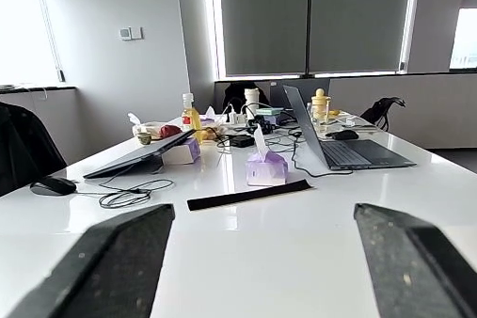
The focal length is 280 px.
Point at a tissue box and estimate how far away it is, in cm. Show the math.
Pixel: (269, 172)
Edge pixels: (246, 168), (288, 168)
Size in pixels = 288 - 246 = 42 px
True size: about 9.9 cm
Depth = focal length * true size / size in pixels = 280 * 9.9 / 42 = 66.0 cm
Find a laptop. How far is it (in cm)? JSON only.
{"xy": [359, 153], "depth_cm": 88.2}
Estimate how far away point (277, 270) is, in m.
0.386
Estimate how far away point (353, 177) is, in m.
0.722
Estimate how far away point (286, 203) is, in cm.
58.9
